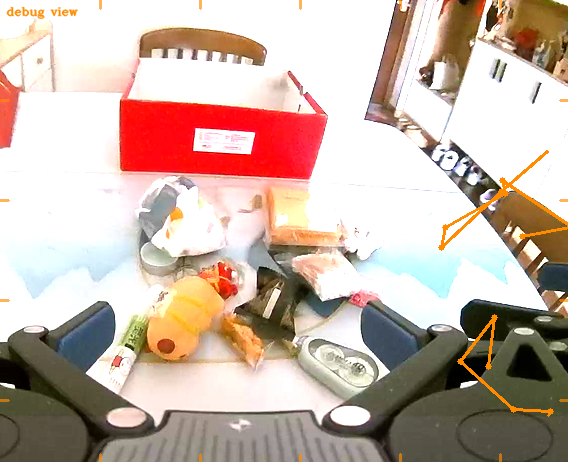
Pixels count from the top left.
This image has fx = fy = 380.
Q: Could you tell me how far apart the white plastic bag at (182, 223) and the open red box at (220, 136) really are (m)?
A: approx. 0.174 metres
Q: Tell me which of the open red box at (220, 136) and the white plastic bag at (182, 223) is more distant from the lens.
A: the open red box
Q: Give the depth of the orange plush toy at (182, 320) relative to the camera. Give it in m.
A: approx. 0.284 metres
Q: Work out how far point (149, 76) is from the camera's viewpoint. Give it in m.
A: approx. 0.594 metres
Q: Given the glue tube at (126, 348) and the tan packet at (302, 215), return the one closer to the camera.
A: the glue tube
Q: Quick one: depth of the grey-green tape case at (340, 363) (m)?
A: approx. 0.317 metres
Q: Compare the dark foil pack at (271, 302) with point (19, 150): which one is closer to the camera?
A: the dark foil pack at (271, 302)
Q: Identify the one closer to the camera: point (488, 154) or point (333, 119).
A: point (333, 119)
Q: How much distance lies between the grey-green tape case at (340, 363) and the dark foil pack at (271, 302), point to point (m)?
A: approx. 0.082 metres
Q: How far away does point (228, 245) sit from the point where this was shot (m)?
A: approx. 0.424 metres
